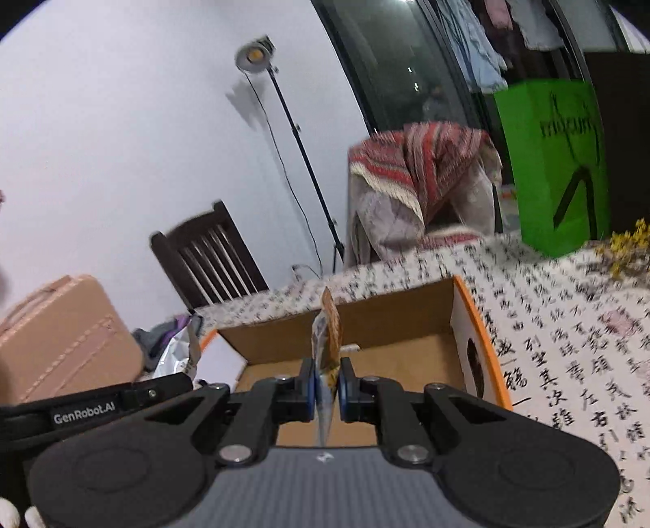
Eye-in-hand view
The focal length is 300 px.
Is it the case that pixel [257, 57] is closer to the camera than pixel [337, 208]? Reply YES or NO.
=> YES.
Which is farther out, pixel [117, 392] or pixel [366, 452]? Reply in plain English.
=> I'd go with pixel [117, 392].
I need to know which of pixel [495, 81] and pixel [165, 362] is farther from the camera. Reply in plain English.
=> Pixel [495, 81] is more distant.
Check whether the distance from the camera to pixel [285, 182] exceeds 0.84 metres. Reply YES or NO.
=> YES.
